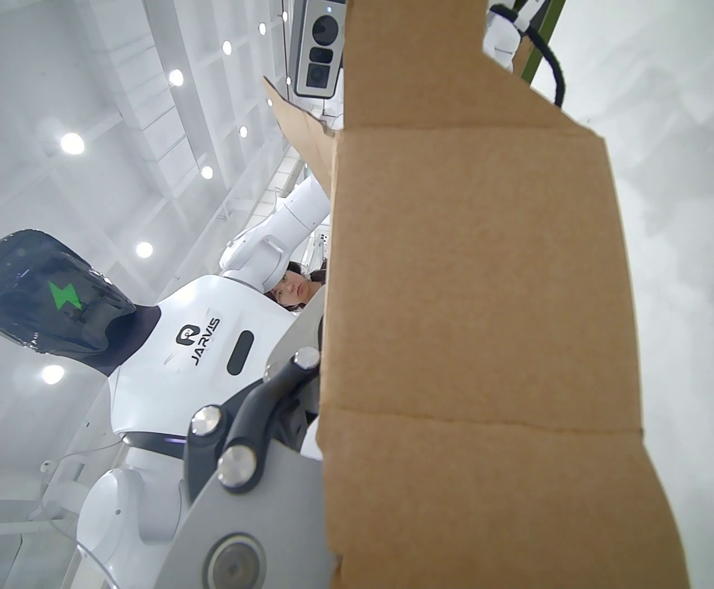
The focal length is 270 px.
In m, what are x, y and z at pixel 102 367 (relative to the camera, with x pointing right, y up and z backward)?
(-0.407, -0.148, -0.418)

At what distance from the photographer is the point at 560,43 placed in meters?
0.38

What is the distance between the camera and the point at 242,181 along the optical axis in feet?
20.44

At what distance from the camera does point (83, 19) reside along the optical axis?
2801 mm

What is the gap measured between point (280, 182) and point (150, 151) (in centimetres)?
309.2

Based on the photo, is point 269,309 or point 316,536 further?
point 269,309

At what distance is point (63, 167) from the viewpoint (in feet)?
10.28

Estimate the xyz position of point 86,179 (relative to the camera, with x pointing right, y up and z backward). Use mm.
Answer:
(-3599, 1368, -3431)

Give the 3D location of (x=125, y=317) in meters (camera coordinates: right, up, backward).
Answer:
(-0.385, -0.067, -0.445)

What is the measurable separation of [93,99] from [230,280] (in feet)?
16.06

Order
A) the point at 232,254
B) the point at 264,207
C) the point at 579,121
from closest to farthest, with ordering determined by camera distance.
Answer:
the point at 579,121
the point at 232,254
the point at 264,207

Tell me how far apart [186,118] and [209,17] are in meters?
1.77

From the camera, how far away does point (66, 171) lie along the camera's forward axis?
125.20 inches

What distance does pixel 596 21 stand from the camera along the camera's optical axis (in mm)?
301

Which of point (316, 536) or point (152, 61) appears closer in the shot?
point (316, 536)

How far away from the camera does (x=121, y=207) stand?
3.95 meters

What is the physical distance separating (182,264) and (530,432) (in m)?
5.75

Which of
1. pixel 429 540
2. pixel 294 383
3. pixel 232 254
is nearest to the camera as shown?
pixel 429 540

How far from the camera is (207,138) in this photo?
505.0 centimetres

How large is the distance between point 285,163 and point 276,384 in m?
7.67

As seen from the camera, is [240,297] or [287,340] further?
[240,297]

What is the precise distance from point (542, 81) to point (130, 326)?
0.82 meters

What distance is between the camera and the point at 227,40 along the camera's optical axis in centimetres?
474.3
